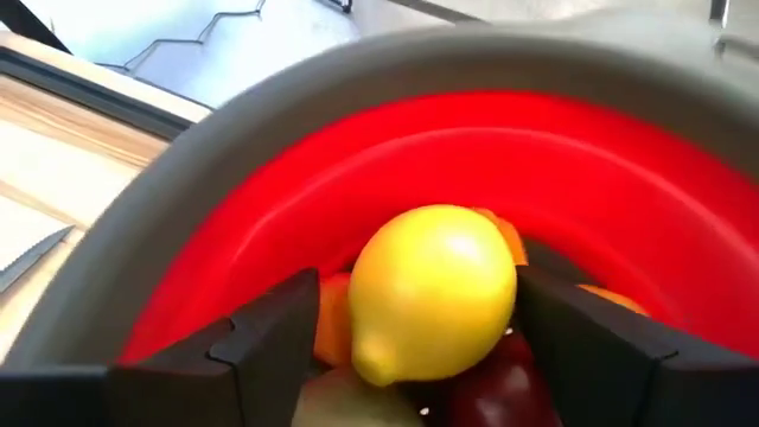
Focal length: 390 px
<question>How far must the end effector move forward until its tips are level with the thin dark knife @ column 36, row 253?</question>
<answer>16.1 centimeters</answer>
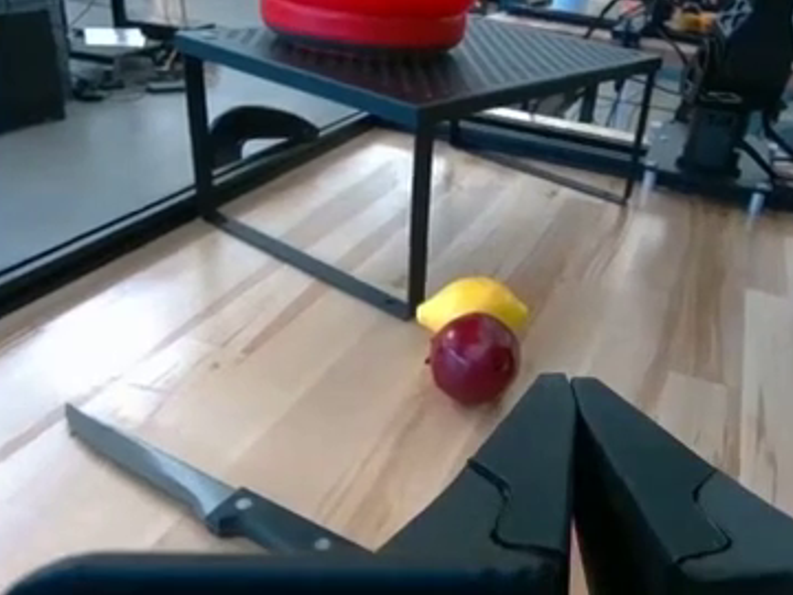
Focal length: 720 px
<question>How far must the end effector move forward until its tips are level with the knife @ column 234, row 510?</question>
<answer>14.4 centimeters</answer>
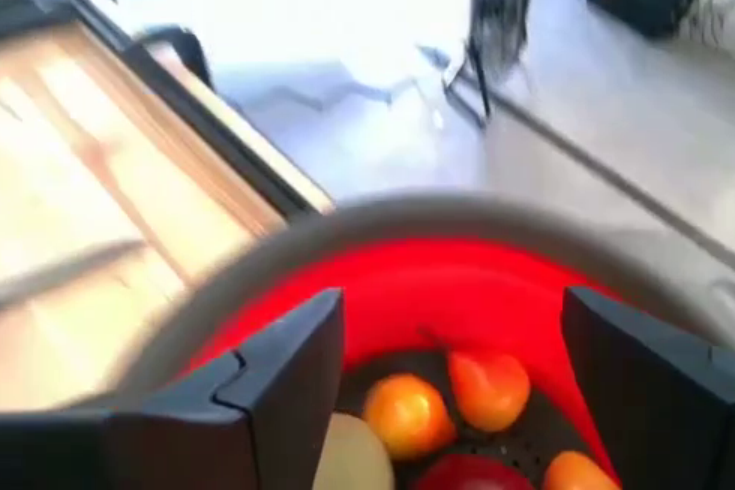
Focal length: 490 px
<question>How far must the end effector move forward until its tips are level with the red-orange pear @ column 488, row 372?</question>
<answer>6.0 centimeters</answer>
